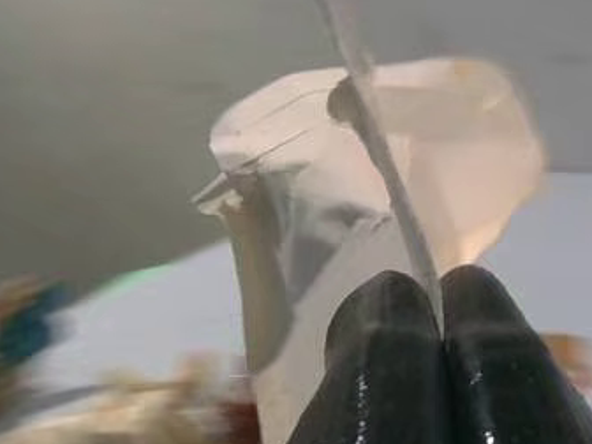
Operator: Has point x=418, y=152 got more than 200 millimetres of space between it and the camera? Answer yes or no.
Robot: No.
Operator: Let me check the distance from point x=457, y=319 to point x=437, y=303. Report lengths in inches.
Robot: 0.4 inches.
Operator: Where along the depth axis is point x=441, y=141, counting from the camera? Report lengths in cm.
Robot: 14.8 centimetres.
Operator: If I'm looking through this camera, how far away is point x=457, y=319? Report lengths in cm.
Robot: 8.0 centimetres.
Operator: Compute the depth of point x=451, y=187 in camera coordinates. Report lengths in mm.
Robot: 141 millimetres.
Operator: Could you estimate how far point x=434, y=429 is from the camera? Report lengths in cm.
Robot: 6.2 centimetres.
